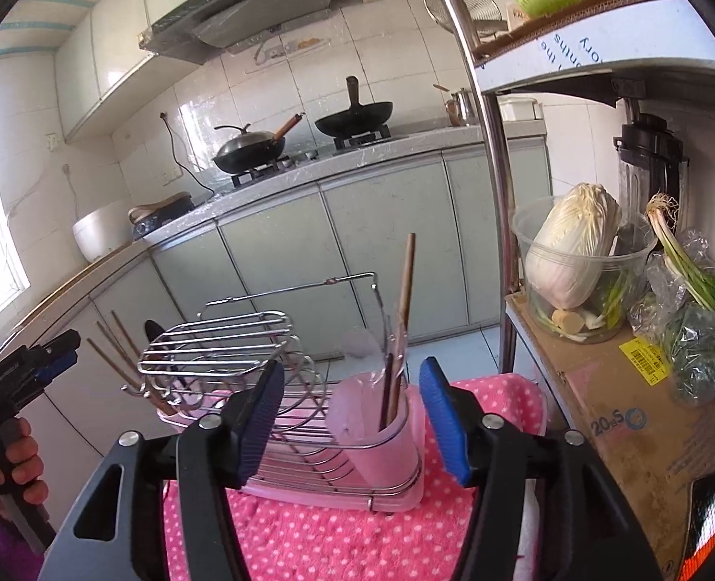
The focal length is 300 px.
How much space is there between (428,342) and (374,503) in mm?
977

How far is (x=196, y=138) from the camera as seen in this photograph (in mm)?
1274

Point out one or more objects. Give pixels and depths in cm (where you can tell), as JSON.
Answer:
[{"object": "clear plastic spoon", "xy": [364, 350]}, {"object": "steel shelf post", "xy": [501, 164], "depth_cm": 38.5}, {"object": "cardboard box", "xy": [628, 403]}, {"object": "cabbage", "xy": [576, 245], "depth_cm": 30.0}]

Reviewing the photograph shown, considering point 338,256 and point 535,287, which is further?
point 338,256

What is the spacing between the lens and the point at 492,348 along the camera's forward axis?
104.4cm

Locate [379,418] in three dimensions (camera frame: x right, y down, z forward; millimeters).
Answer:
(15, 89, 190)

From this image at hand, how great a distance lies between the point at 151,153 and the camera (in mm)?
1300

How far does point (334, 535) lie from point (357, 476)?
0.262 ft

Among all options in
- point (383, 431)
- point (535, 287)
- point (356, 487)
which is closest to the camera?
point (383, 431)

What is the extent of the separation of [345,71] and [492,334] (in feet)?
4.479

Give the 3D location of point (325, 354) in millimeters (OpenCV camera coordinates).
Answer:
(-134, 268, 1216)

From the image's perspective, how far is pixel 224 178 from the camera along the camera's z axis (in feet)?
4.559

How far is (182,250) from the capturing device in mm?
991

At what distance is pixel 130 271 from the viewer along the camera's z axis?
0.876 meters

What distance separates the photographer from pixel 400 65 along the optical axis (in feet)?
3.560

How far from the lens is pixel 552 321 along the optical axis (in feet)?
1.199

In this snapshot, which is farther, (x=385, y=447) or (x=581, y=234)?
(x=581, y=234)

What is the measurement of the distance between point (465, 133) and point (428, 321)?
695 mm
